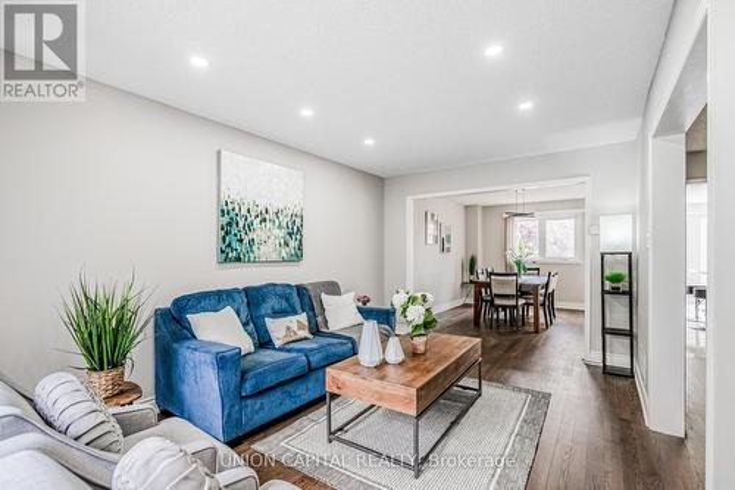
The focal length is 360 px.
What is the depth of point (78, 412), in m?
1.230
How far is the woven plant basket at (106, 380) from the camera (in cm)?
220.1
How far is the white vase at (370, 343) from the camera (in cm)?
246.3
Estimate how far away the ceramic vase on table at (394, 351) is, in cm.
252.5
